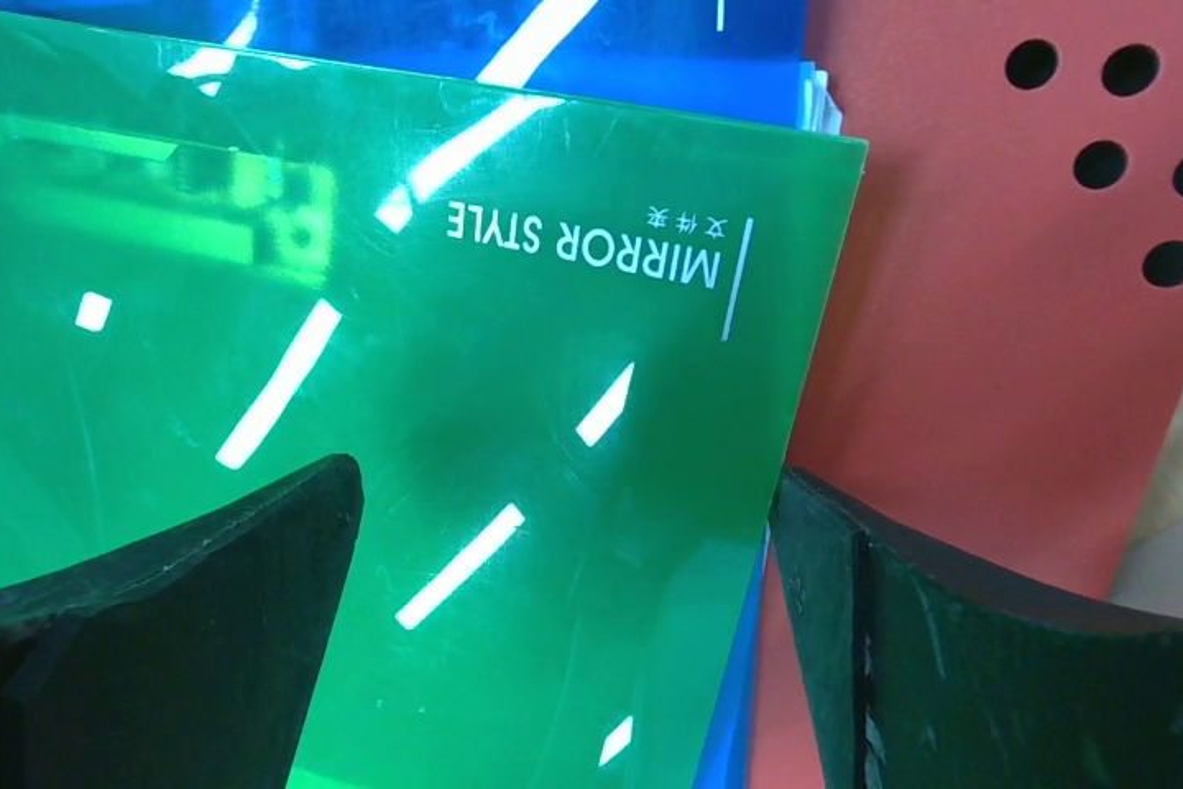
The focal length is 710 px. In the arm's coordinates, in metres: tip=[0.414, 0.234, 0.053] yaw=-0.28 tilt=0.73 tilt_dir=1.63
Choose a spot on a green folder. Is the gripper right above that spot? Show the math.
Green folder: pixel (260, 267)
Spot straight below the gripper: (566, 471)
Error right in the image ≈ -0.066 m
Error up in the image ≈ 0.044 m
Image right, in the arm's axes = (cos(yaw), sin(yaw)) = (cos(-0.28), sin(-0.28)) = (0.961, -0.276)
Image up, in the arm's axes = (-sin(yaw), cos(yaw)) = (0.276, 0.961)
Move = error right * image right + error up * image up = -0.066 * (0.961, -0.276) + 0.044 * (0.276, 0.961) = (-0.051, 0.060) m
Goal = tip + move = (0.414, 0.234) + (-0.051, 0.060) = (0.363, 0.294) m
Length of the move = sqrt((-0.051)^2 + 0.060^2) = 0.079 m
Lined up (within 0.02 m)? 0.079 >= 0.02, so no
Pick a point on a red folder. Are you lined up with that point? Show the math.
Red folder: pixel (1073, 124)
Spot straight below the gripper: (566, 471)
Error right in the image ≈ 0.091 m
Error up in the image ≈ 0.068 m
Image right, in the arm's axes = (cos(yaw), sin(yaw)) = (cos(-0.28), sin(-0.28)) = (0.961, -0.276)
Image up, in the arm's axes = (-sin(yaw), cos(yaw)) = (0.276, 0.961)
Move = error right * image right + error up * image up = 0.091 * (0.961, -0.276) + 0.068 * (0.276, 0.961) = (0.106, 0.040) m
Goal = tip + move = (0.414, 0.234) + (0.106, 0.040) = (0.520, 0.274) m
Length of the move = sqrt(0.106^2 + 0.040^2) = 0.113 m
Lined up (within 0.02 m)? 0.113 >= 0.02, so no
